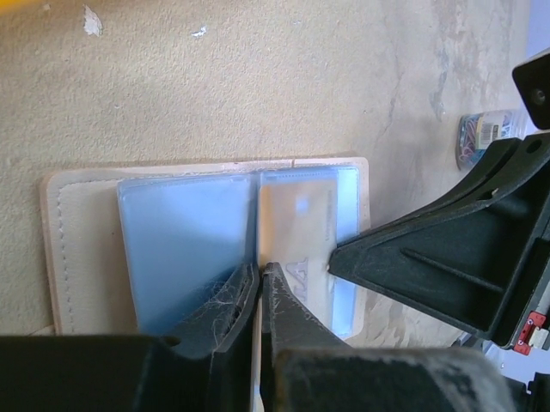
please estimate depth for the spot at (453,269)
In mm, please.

172 mm

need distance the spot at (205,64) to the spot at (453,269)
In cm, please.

14.1 cm

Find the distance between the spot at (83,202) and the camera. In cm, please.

10.5 cm

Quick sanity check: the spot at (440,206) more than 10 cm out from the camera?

Yes

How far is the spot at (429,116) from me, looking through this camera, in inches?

11.4 in

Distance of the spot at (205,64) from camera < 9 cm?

No

